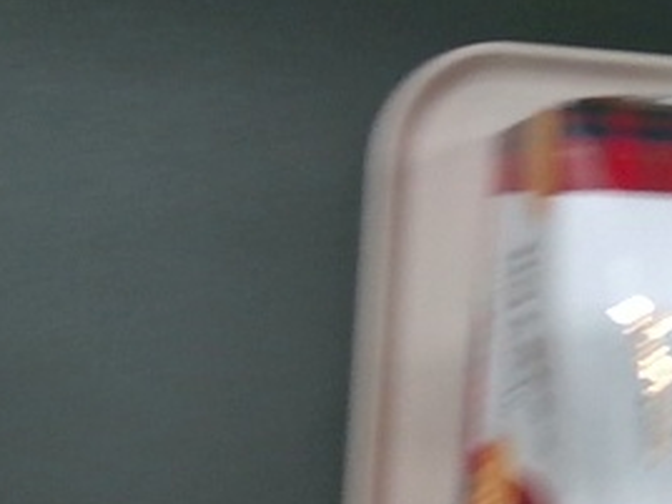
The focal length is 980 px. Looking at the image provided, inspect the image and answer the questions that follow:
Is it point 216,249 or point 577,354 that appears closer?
point 577,354

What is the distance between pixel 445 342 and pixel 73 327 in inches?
4.43

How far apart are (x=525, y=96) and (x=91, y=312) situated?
0.477 feet

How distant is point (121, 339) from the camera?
30.0 centimetres

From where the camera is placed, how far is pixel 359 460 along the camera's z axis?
11.61 inches

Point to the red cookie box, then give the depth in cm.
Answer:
(613, 399), 17.3 cm

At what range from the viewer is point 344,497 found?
0.297 m

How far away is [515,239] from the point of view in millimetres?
203

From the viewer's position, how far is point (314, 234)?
29.7 cm

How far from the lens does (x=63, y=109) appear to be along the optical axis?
0.301m

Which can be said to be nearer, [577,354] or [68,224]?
[577,354]

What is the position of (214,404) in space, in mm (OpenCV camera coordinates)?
(-37, 47, 299)

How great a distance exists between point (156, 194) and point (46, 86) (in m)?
0.044

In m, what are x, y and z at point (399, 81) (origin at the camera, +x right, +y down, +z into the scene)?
(0.020, -0.050, 0.295)

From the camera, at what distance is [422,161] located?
29.5 centimetres

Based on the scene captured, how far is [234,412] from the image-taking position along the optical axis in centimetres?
29.8

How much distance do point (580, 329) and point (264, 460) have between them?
0.149 meters
